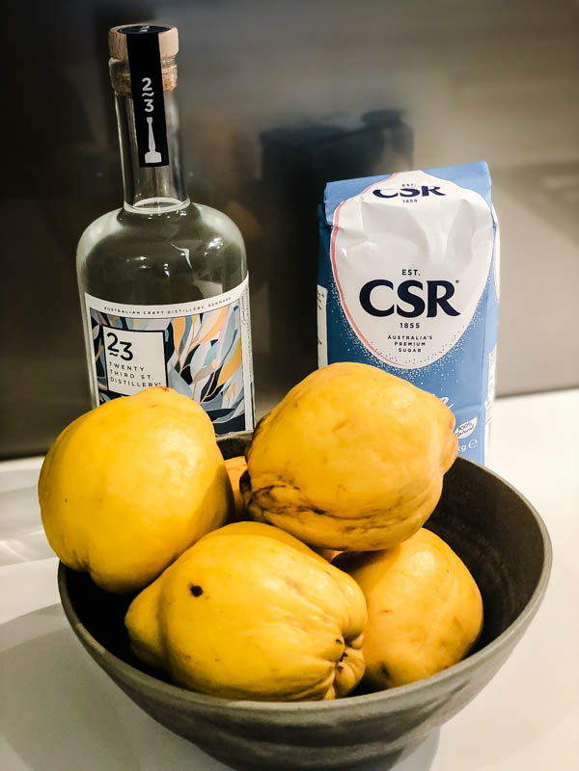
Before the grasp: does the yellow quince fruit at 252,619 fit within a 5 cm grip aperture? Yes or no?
no

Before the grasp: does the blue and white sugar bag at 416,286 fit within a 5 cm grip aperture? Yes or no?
no

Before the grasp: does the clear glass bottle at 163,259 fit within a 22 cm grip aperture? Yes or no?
yes

